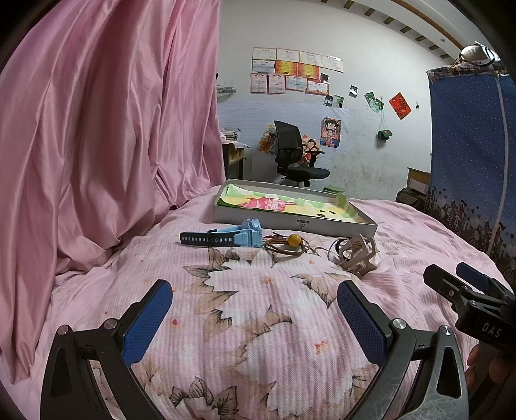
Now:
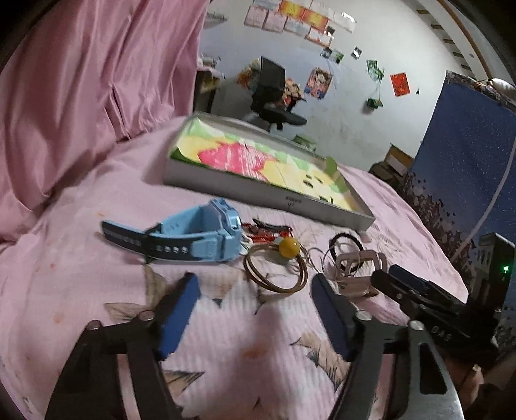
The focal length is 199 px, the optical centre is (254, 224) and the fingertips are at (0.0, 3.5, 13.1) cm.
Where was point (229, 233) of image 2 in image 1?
[254, 229]
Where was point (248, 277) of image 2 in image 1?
[266, 249]
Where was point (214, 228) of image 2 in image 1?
[245, 228]
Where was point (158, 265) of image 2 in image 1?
[215, 247]
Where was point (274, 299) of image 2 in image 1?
[283, 260]
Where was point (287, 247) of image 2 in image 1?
[293, 239]
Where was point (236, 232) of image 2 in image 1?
[257, 229]
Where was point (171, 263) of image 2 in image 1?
[222, 247]
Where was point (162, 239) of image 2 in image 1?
[217, 234]
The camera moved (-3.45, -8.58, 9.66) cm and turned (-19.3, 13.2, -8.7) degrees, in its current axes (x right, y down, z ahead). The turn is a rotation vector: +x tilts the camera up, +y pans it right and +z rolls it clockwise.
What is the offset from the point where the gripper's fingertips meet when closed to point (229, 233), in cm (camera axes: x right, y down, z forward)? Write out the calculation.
Match in image 1: (254, 229)
Lens distortion: small
Without the rotation = (254, 229) rotated by (19.3, -13.2, 8.7) degrees = (210, 155)
Parallax in y = 155 - 233 = -78 px
Pixels from centre = 155 - 224 = -69 px
Depth = (focal length · move down - pixels from centre · move ahead) / parallax = (199 · (-8.58) - (-69) · 9.66) / (-78) = (-1707.42 - (-666.54)) / (-78) = -1040.88 / (-78) = 13.3 cm
Right of the camera = (x - centre x) · depth / focal length = (229 - 254) · 13.3 / 199 = -1.7 cm
Down from the camera = (y - centre y) · depth / focal length = (233 - 224) · 13.3 / 199 = 0.6 cm
From the fingertips = (right, down, depth) - fingertips = (-1.7, 0.6, 13.3) - (0.0, 3.5, 13.1) = (-1.7, -2.9, 0.2) cm
Between the fingers? no
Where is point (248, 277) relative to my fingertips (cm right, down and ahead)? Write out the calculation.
Match in image 1: (266, 249)
Lens distortion: small
Without the rotation = (266, 249) rotated by (19.3, -13.2, 8.7) degrees = (221, 179)
Parallax in y = 179 - 277 = -98 px
Pixels from centre = 179 - 224 = -45 px
Depth = (focal length · move down - pixels from centre · move ahead) / parallax = (199 · (-8.58) - (-45) · 9.66) / (-98) = (-1707.42 - (-434.7)) / (-98) = -1272.72 / (-98) = 13.0 cm
Right of the camera ≈ -0.5 cm
Down from the camera ≈ 3.6 cm
From the fingertips = (right, down, depth) - fingertips = (-0.5, 3.6, 13.0) - (0.0, 3.5, 13.1) = (-0.5, 0.1, -0.1) cm
Between the fingers? yes
